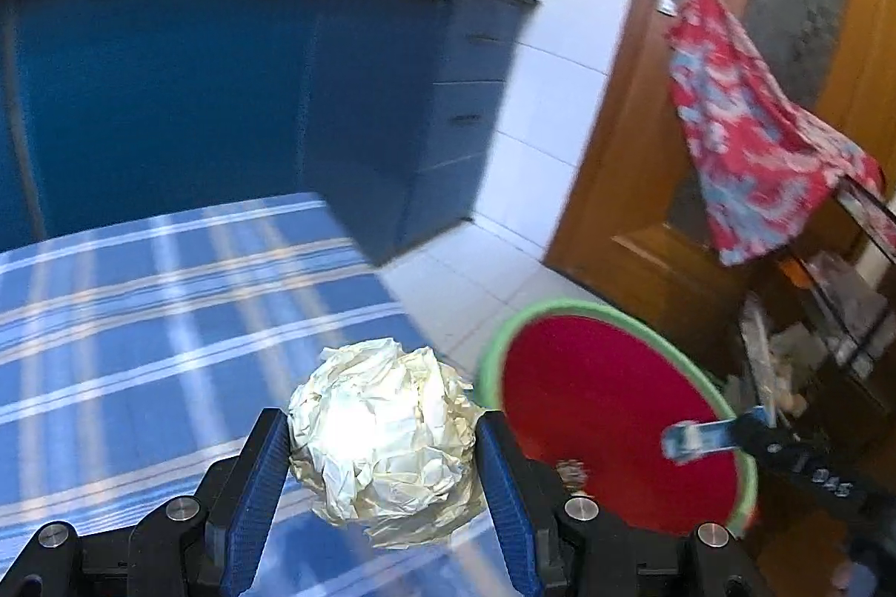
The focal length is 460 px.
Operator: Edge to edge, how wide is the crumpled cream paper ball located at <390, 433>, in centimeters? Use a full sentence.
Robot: The crumpled cream paper ball located at <390, 433> is roughly 4.6 centimeters across.
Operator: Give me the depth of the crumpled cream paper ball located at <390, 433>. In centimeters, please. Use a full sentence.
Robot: The camera is separated from the crumpled cream paper ball located at <390, 433> by 10.0 centimeters.
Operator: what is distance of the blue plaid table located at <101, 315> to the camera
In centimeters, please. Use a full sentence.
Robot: Along the camera's viewing axis, the blue plaid table located at <101, 315> is 26.3 centimeters out.
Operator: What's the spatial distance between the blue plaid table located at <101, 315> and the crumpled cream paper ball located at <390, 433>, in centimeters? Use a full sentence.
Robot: The blue plaid table located at <101, 315> and the crumpled cream paper ball located at <390, 433> sit about 25.2 centimeters from each other.
